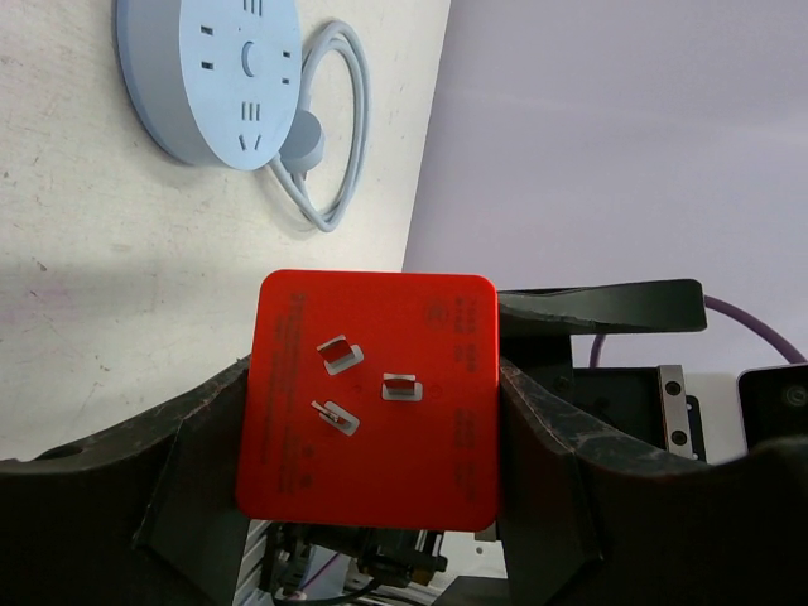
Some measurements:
From the fingertips, the distance to the orange power strip comes to 0.038 meters.
